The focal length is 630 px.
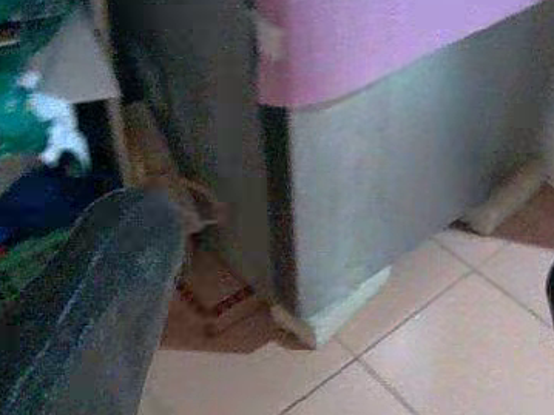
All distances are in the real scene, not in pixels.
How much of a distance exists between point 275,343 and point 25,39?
564mm

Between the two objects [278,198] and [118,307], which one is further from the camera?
[278,198]

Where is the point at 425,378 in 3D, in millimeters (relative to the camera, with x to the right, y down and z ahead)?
(230, 266, 954)

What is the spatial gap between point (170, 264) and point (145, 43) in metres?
0.846

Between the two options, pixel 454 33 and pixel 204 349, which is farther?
pixel 204 349

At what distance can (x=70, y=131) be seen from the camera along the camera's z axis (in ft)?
2.321

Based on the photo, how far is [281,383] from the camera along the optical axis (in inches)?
37.65

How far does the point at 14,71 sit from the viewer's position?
2.281 ft

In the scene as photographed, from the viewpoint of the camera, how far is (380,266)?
99.8 centimetres

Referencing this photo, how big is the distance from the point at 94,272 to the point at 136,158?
0.864 metres

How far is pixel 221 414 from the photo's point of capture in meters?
0.926

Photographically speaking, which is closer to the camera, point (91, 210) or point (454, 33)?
point (91, 210)

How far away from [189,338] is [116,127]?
360 millimetres

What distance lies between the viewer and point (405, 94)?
0.788 meters

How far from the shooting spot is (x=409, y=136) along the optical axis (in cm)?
84.7

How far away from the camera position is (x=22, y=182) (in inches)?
34.00

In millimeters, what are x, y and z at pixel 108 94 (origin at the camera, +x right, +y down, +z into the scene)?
(-190, -128, 733)

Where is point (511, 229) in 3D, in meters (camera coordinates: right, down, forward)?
(0.446, 0.041, 1.165)

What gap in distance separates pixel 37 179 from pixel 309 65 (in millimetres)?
435

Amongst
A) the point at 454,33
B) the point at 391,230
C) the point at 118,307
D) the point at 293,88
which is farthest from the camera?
the point at 391,230

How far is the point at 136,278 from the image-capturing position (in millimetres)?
78

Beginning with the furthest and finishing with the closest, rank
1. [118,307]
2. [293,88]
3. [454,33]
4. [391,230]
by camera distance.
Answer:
1. [391,230]
2. [454,33]
3. [293,88]
4. [118,307]

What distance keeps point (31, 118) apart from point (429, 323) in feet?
2.234
